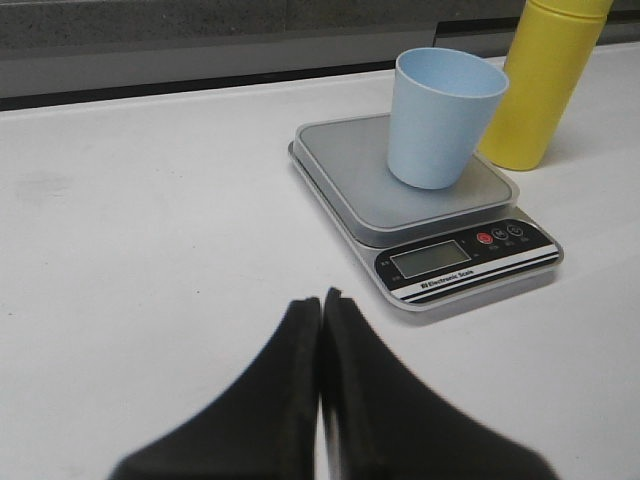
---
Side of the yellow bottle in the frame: right.
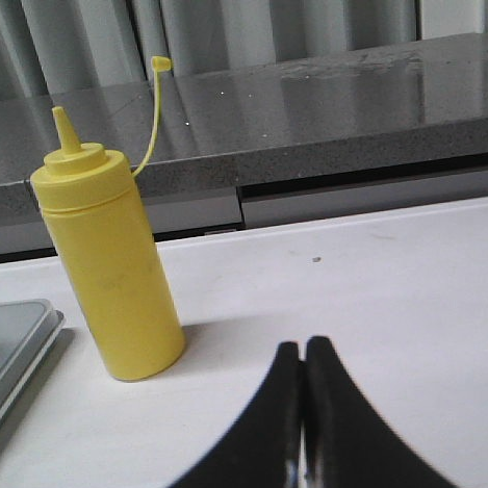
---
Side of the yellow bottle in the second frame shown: left.
